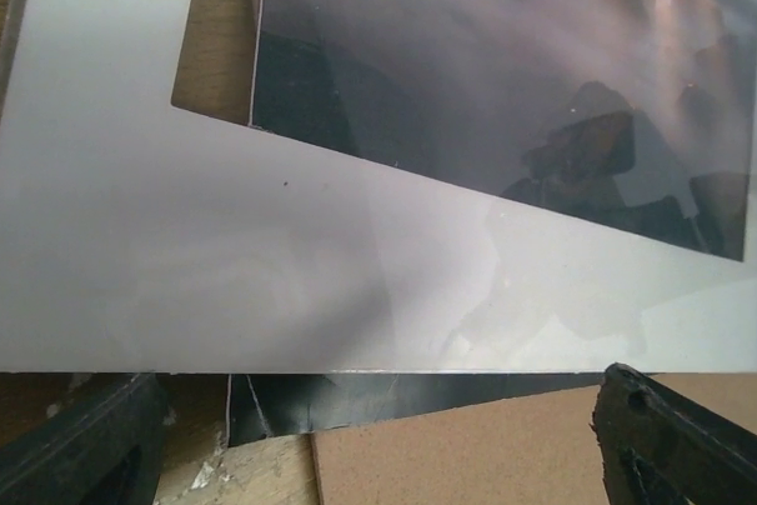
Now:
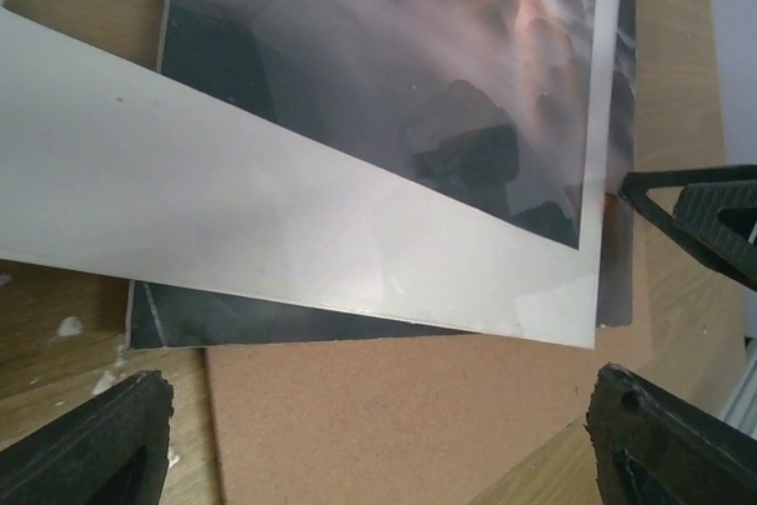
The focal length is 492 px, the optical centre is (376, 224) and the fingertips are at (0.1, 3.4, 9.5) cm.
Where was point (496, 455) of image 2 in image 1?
out of view
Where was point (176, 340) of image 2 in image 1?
[280, 428]
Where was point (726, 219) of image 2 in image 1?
out of view
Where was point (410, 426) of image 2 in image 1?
[536, 496]
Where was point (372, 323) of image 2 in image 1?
[491, 381]
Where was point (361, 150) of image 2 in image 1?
[478, 182]
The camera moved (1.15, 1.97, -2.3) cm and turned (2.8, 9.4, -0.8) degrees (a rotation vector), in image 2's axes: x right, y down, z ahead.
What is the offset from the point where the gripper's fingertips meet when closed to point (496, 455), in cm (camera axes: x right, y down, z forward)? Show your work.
Match in image 1: out of view, so can't triangulate
Depth ≈ 21.2 cm
Right of the camera = (x − centre x) × depth / focal length = (496 − 376) × 21.2 / 492 = 5.2 cm
Down from the camera = (y − centre y) × depth / focal length = (455 − 224) × 21.2 / 492 = 10.0 cm
Offset = (right, down, depth) − fingertips = (5.2, 10.0, 21.2) − (0.1, 3.4, 9.5) = (5.1, 6.6, 11.7) cm
Would closing now pinch that exact spot? no
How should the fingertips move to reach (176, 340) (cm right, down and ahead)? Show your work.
Match in image 1: (280, 428)
Lens distortion: small
With the camera's turn undone = (280, 428) rotated by (-2.8, -9.4, 0.8) degrees = (186, 466)
Shift in y = 466 − 340 = 126 px
Pixels from centre = 466 − 224 = 242 px
Depth = (focal length × move down − pixels from centre × move ahead) / shift = (492 × 1.97 − 242 × (-2.3)) / 126 = (969.24 − (-556.6)) / 126 = 1525.84 / 126 = 12.1 cm
Right of the camera = (x − centre x) × depth / focal length = (176 − 376) × 12.1 / 492 = -4.9 cm
Down from the camera = (y − centre y) × depth / focal length = (340 − 224) × 12.1 / 492 = 2.9 cm
Offset = (right, down, depth) − fingertips = (-4.9, 2.9, 12.1) − (0.1, 3.4, 9.5) = (-5.0, -0.5, 2.6) cm
Would closing now pinch that exact spot? no
